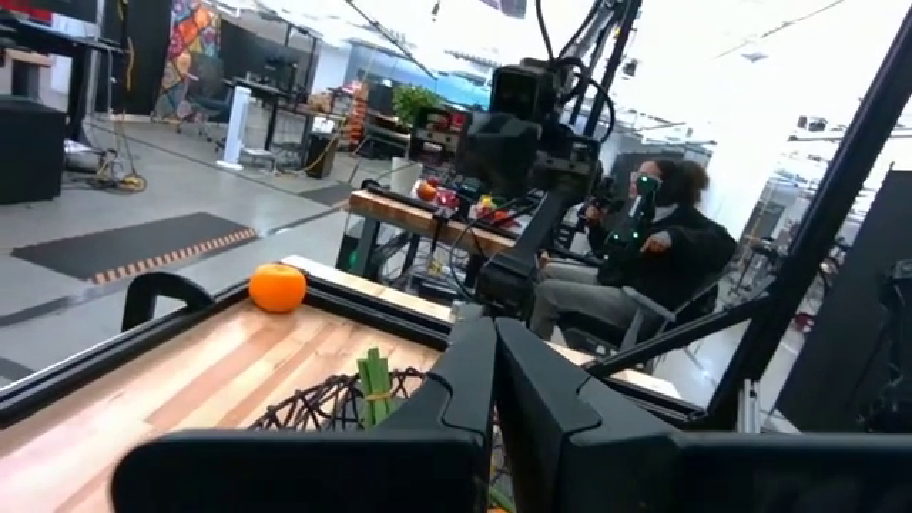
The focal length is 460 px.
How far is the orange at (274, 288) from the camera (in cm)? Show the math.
Physical size ≈ 7.7 cm
Edges: (248, 288), (305, 288)
Apparent size = 305 - 248 = 57 px
Distance from the camera = focal length · physical size / apparent size = 460 · 7.7 / 57 = 62.1 cm
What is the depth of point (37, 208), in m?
2.724
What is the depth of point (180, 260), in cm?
266.1
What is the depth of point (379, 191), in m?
1.849
